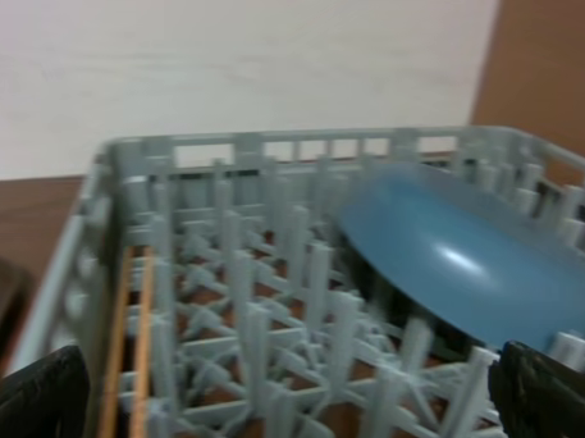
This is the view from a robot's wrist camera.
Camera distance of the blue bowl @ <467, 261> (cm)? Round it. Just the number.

23

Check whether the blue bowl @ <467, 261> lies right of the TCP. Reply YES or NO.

YES

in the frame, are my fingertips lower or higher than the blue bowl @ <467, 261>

lower

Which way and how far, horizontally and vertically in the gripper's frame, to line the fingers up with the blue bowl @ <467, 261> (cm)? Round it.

right: 10, down: 4

